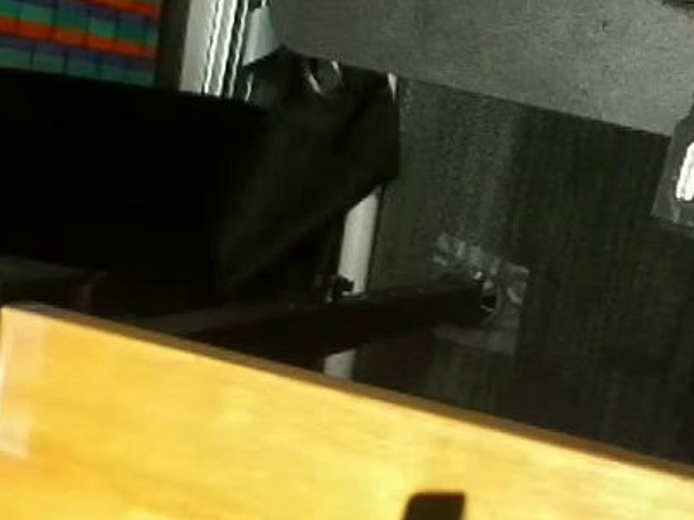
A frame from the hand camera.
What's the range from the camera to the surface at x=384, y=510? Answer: ~45.8 cm
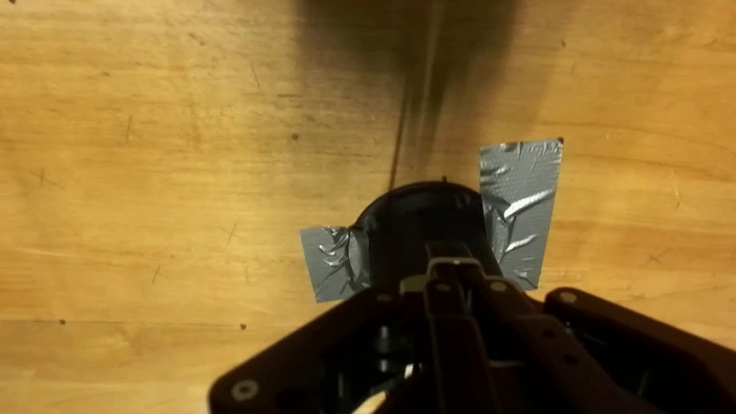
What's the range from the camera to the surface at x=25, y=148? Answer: ~23.9 cm
